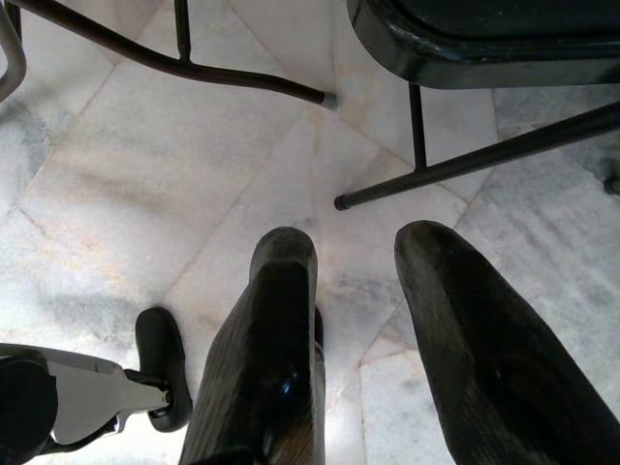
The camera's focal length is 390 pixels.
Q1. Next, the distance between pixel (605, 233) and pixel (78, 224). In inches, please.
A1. 34.0 inches.

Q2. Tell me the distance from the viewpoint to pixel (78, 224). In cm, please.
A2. 66.2 centimetres.

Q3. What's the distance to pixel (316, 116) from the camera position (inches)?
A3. 25.8 inches.

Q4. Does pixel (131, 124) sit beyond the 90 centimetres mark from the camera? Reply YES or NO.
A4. NO.

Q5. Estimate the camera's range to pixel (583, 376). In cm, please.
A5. 6.1 centimetres.

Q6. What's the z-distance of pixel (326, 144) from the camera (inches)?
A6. 25.5 inches.

